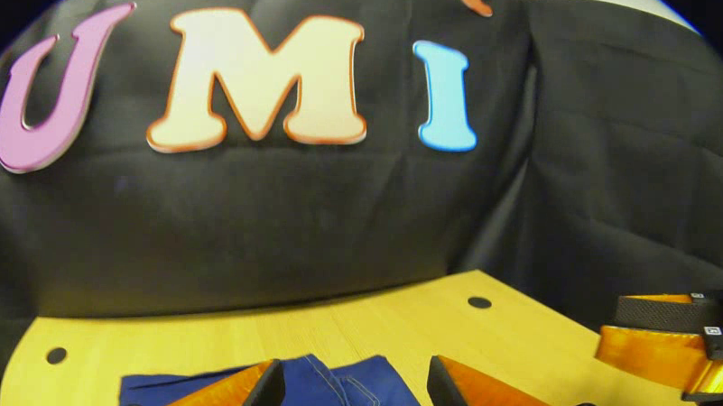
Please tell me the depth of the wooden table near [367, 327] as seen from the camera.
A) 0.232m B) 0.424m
B) 0.424m
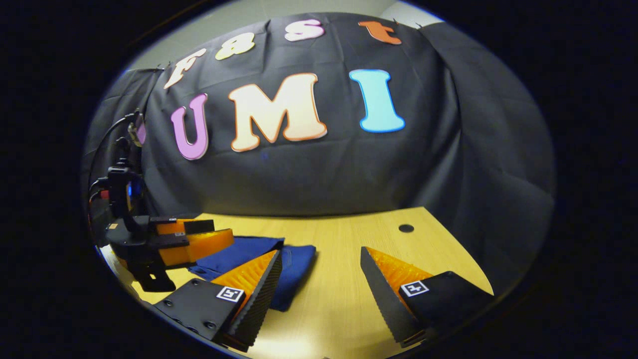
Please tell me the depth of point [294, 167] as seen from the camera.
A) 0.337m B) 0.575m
B) 0.575m
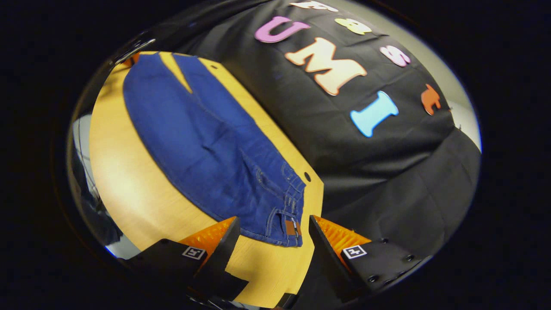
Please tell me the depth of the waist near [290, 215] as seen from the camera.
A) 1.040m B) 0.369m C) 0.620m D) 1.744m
B) 0.369m
